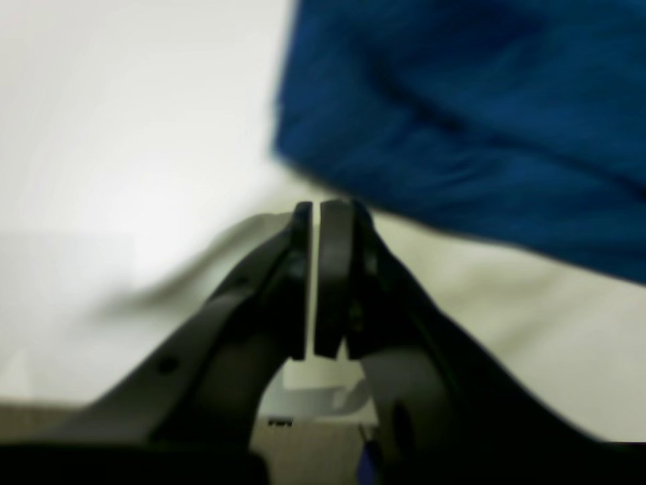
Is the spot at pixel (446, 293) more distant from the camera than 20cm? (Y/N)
N

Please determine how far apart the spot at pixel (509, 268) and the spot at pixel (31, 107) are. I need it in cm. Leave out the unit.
19.1

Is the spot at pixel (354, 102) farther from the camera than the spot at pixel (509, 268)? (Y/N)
N

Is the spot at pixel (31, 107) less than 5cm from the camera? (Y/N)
N

